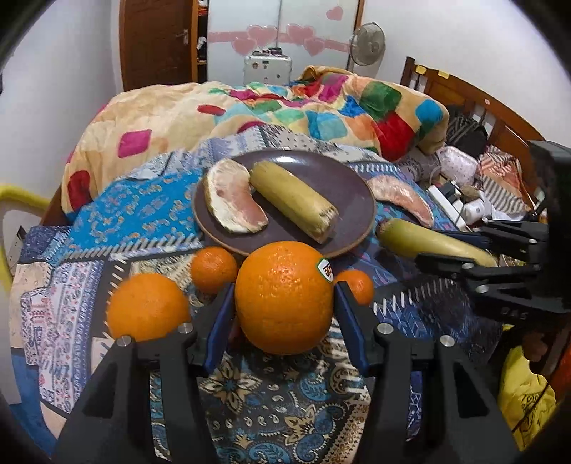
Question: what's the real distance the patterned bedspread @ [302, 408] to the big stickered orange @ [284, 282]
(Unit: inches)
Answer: Roughly 3.6 inches.

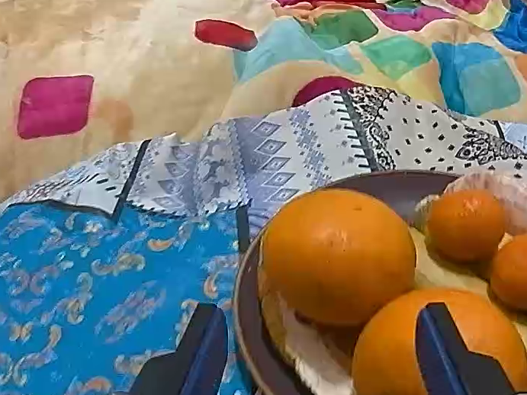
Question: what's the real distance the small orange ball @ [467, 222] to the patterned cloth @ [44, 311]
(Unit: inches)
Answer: Roughly 8.9 inches.

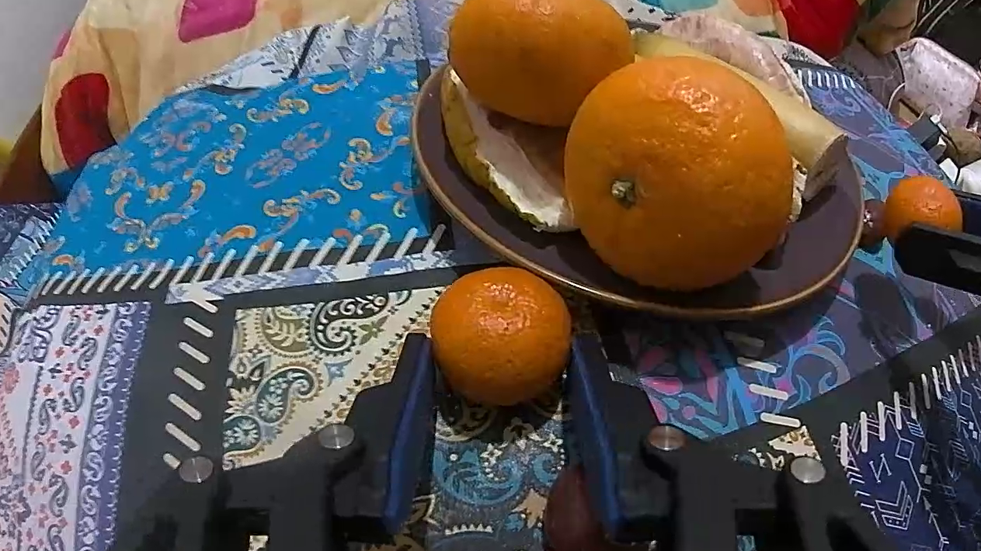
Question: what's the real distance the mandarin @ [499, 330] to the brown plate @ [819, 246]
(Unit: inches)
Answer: Roughly 4.9 inches.

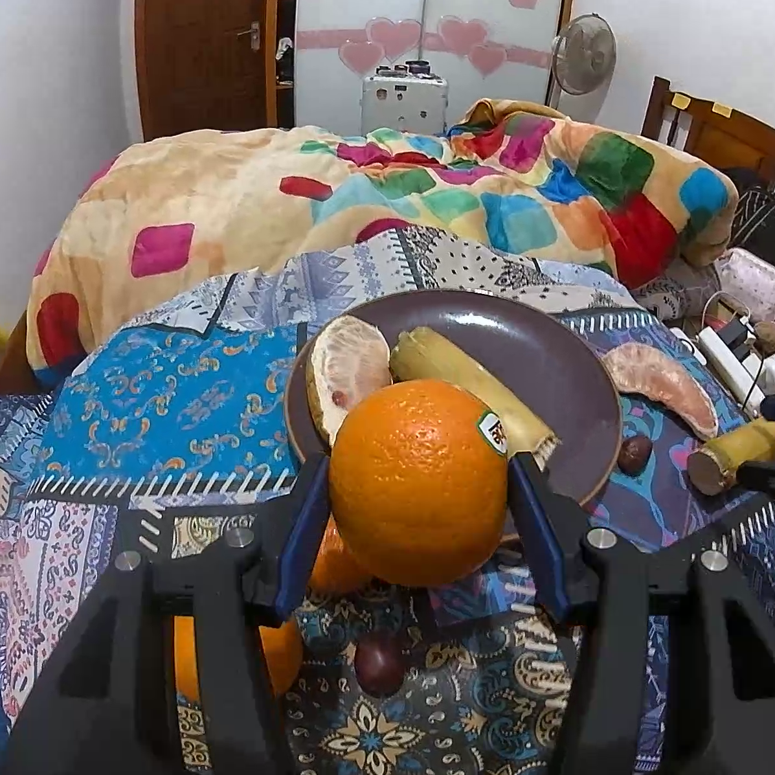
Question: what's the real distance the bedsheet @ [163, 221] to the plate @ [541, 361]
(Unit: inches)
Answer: Roughly 20.4 inches.

